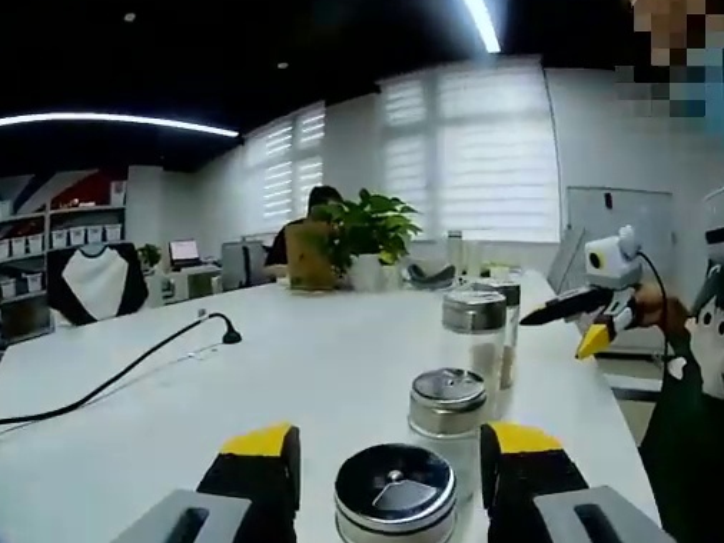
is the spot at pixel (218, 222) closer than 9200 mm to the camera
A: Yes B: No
A: Yes
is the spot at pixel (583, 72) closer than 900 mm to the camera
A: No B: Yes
A: No
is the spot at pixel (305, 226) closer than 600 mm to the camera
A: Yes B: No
B: No
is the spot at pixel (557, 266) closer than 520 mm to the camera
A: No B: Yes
A: No
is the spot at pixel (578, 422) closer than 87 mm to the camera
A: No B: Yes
A: No
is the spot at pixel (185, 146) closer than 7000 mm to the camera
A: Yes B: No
A: Yes
